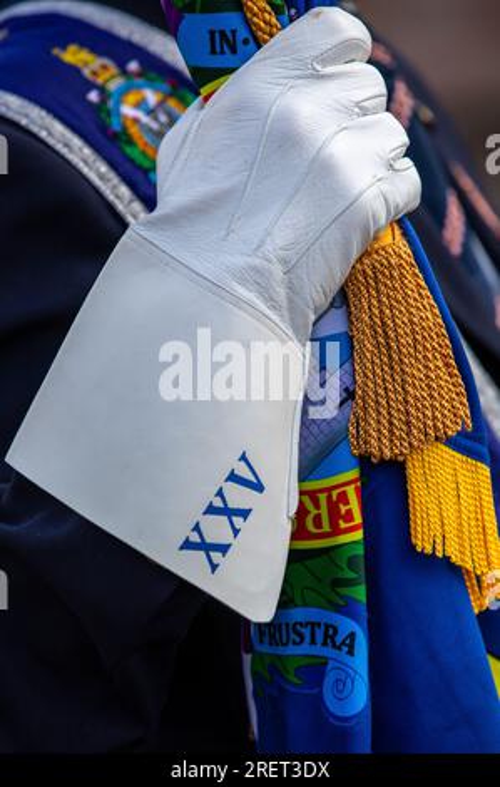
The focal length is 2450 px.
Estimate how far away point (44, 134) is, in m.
1.34
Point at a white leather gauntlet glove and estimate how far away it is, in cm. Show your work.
Position in the image: (233, 285)
Endpoints: (132, 546), (338, 14)
Span in pixels = √((338 − 132)² + (546 − 14)²) = 570 px
Real span ≈ 27.9 cm
Distance = focal length × real span / span in pixels = 2450 × 27.9 / 570 = 119.9 cm
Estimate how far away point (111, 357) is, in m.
1.19
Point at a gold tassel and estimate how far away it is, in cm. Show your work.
Position in the image: (400, 357)
Endpoints: (385, 231), (410, 452)
Span in pixels = √((410 − 385)² + (452 − 231)²) = 222 px
Real span ≈ 11.1 cm
Distance = focal length × real span / span in pixels = 2450 × 11.1 / 222 = 122.5 cm
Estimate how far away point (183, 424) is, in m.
1.18
